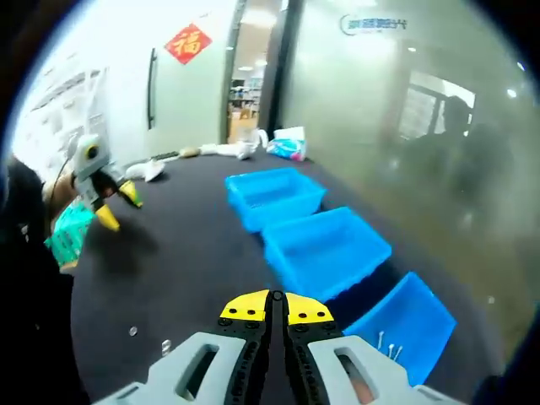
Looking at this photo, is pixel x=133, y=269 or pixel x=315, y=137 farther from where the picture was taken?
Pixel x=315, y=137.
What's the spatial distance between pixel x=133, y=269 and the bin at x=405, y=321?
408 mm.
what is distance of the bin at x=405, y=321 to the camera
171 mm.
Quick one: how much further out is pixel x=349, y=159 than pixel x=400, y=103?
187 mm.
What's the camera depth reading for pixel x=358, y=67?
347 mm.
